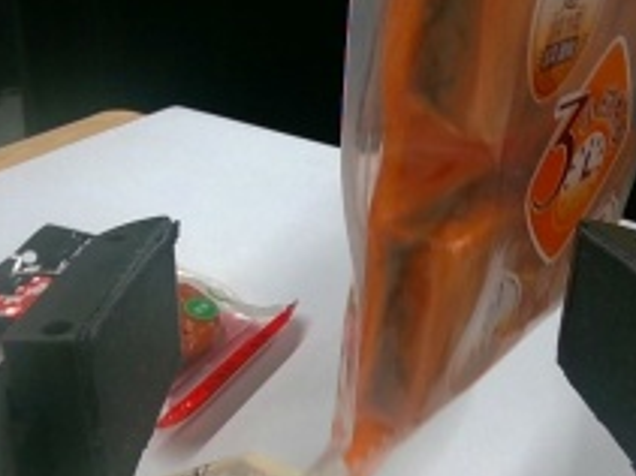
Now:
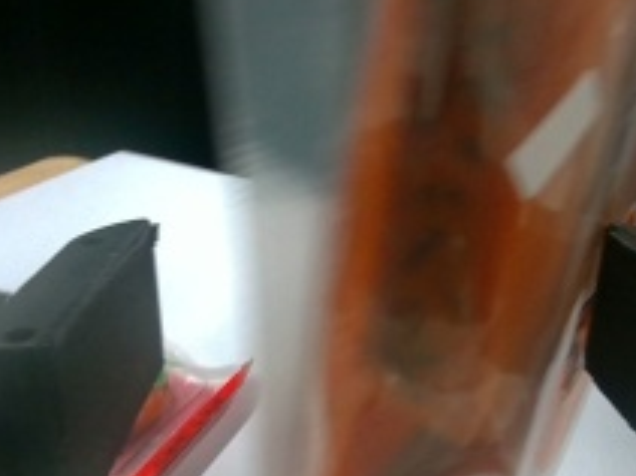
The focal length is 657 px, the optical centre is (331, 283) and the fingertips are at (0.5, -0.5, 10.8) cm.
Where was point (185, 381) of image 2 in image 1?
[233, 317]
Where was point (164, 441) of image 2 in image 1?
[214, 368]
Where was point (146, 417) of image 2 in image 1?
[197, 345]
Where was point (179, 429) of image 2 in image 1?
[228, 358]
